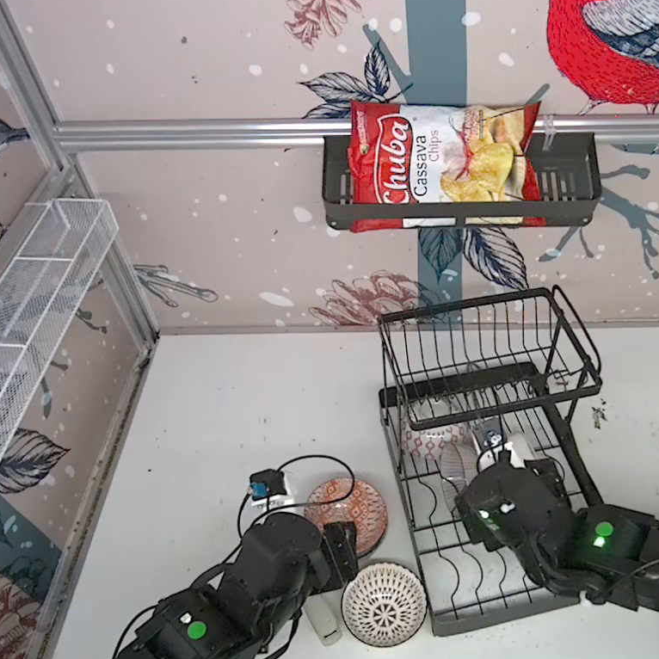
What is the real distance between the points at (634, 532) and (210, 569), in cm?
38.9
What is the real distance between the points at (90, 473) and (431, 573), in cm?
62.1
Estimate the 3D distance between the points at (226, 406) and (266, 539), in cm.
60.4
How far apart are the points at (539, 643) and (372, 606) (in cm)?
23.4
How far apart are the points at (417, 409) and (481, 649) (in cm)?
36.8
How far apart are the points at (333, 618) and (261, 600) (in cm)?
30.4
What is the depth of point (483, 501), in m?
0.58
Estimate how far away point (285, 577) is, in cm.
57.1
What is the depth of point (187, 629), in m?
0.53
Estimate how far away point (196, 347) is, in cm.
123.7
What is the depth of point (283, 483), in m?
0.70
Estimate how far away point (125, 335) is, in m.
1.23
